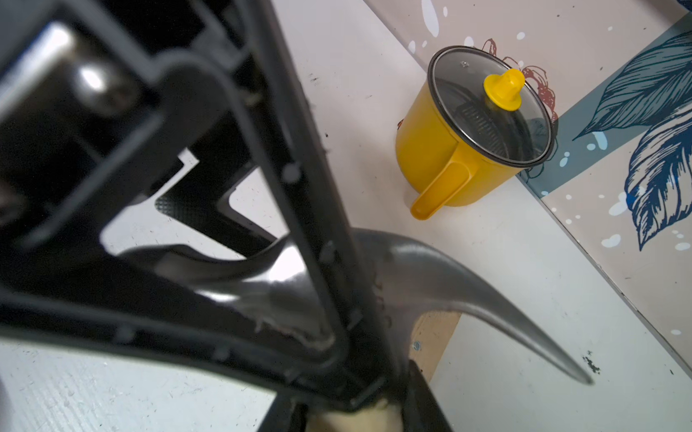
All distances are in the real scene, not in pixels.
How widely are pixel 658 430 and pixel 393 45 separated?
672 mm

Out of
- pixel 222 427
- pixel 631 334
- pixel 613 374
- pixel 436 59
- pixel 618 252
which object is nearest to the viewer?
pixel 222 427

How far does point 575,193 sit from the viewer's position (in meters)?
0.459

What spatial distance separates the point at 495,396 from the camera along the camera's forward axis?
31.8 centimetres

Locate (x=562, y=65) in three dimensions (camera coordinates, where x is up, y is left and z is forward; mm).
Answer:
(207, -321, 404)

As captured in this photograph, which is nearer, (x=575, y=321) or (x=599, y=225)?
(x=575, y=321)

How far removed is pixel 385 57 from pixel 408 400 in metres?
0.535

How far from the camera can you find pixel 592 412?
1.126ft

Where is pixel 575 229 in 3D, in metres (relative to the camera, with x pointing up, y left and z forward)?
(-0.022, -0.405, 0.482)

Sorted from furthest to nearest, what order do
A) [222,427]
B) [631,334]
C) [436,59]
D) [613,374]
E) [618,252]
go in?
1. [618,252]
2. [631,334]
3. [613,374]
4. [436,59]
5. [222,427]

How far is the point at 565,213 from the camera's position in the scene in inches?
19.01

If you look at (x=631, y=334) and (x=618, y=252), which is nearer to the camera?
(x=631, y=334)

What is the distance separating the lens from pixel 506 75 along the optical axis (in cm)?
29.8

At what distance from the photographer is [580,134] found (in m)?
0.422

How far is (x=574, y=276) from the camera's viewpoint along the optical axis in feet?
1.389

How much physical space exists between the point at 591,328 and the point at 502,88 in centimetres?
35.0

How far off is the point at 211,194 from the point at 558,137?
53.3cm

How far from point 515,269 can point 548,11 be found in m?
0.348

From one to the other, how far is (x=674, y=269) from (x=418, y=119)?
0.451 meters

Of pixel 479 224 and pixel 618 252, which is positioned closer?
pixel 479 224

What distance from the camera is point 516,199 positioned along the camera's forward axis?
0.454 m

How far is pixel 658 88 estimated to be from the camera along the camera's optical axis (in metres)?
0.343

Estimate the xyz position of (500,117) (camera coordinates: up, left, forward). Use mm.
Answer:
(104, -174, 311)
